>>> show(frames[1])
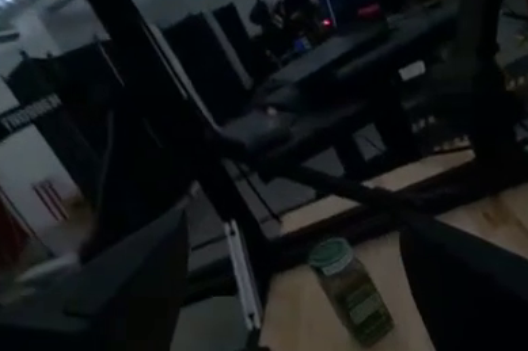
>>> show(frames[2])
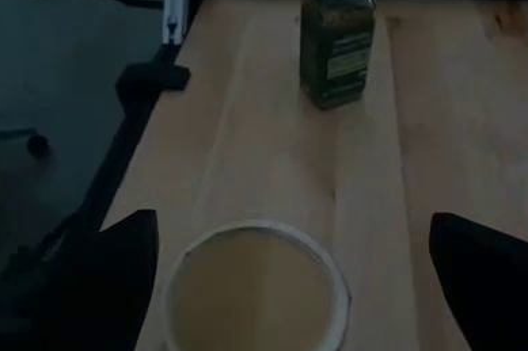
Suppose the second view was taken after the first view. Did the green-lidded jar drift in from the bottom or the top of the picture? The bottom.
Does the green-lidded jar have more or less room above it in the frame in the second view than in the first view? Less.
